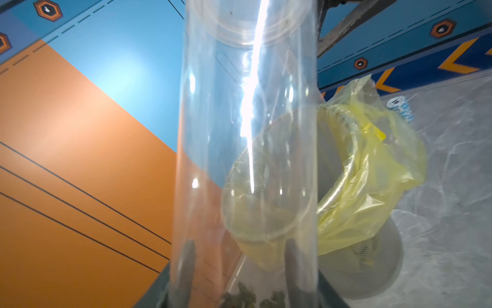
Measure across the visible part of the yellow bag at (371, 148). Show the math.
True span ≈ 20.4 cm
Edge pixels: (371, 79), (372, 236)
Span in pixels = √((372 - 371)² + (236 - 79)²) = 157 px
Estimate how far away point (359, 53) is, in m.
0.61
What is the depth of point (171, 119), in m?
0.52
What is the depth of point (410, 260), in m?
0.31
